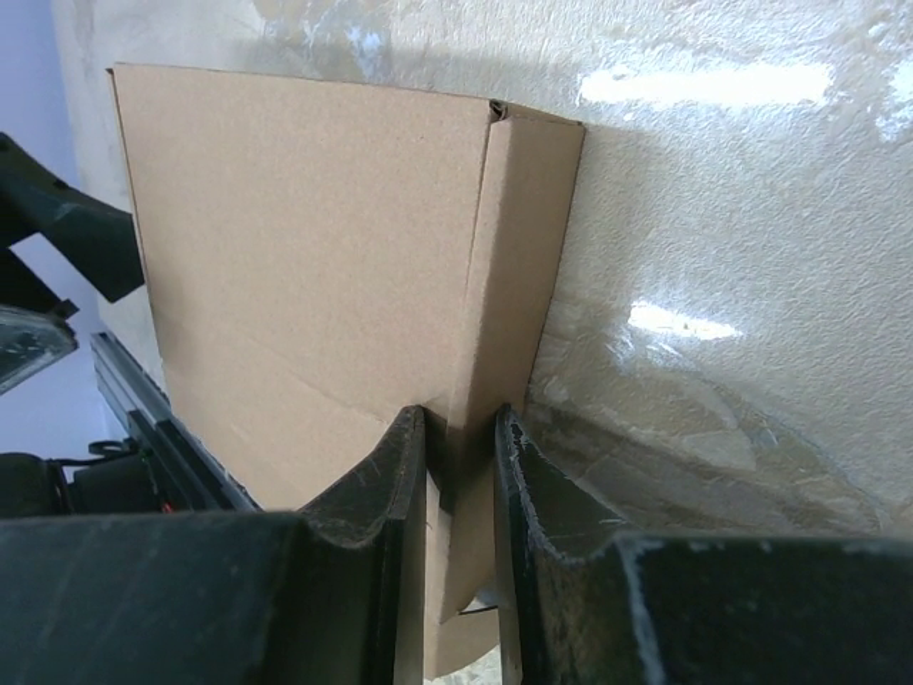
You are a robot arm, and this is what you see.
measured fingertip distance to the box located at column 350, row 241 (centimetres): 5.4
